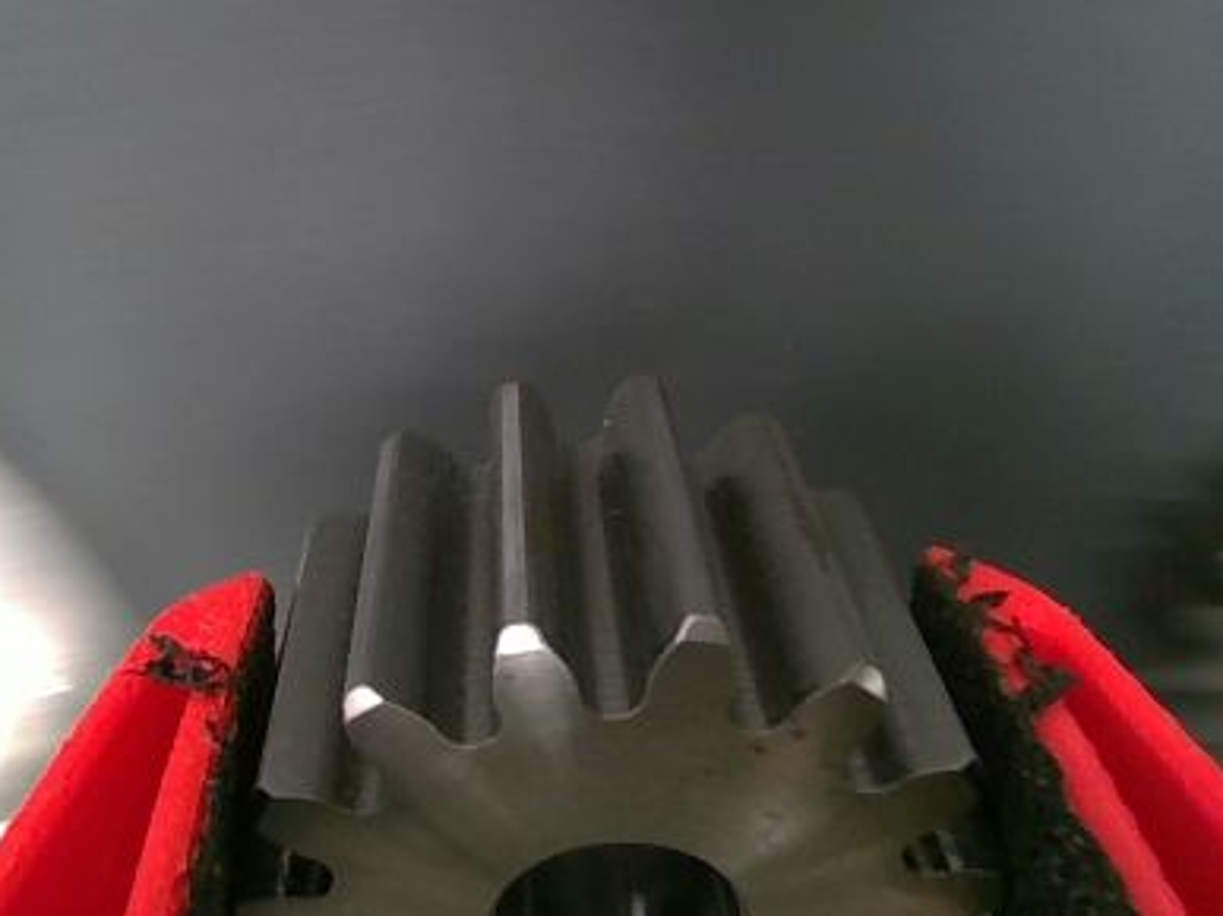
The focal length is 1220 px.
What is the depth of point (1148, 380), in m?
0.163
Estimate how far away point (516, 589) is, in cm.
7.4
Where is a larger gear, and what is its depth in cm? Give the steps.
Pixel: (614, 781)
Opposite edges: (273, 718), (955, 718)
Size in the image = 955 − 273 = 682 px
True size ≈ 4.3 cm
Depth = focal length × true size ÷ size in the image = 1220 × 4.3 ÷ 682 = 7.7 cm
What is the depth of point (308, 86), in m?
0.145
